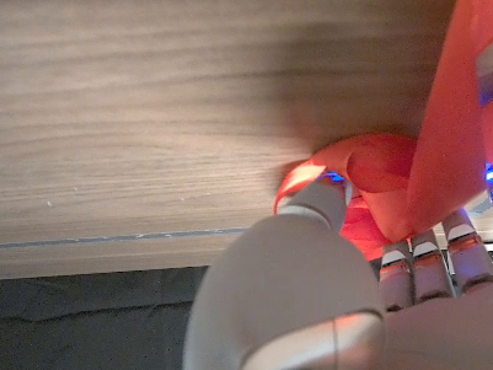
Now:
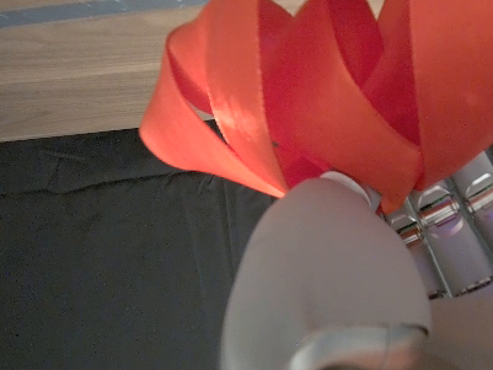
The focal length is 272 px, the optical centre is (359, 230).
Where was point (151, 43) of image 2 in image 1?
[140, 245]
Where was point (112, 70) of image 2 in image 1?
[99, 255]
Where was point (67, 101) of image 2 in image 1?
[51, 266]
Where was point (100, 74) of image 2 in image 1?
[86, 257]
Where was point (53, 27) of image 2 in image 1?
[39, 246]
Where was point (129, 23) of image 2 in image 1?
[117, 242]
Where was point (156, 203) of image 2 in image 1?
[135, 335]
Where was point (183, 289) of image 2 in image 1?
out of view
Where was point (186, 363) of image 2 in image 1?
out of view
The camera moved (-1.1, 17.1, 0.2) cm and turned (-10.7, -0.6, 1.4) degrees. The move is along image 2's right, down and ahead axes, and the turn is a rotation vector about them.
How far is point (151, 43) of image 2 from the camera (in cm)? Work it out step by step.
In image 1: (140, 245)
Lens distortion: small, but non-square pixels can throw off triangulation
Estimated depth ≈ 33.2 cm
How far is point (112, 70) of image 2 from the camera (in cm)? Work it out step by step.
In image 1: (99, 255)
Lens distortion: small, but non-square pixels can throw off triangulation
Estimated depth ≈ 37.1 cm
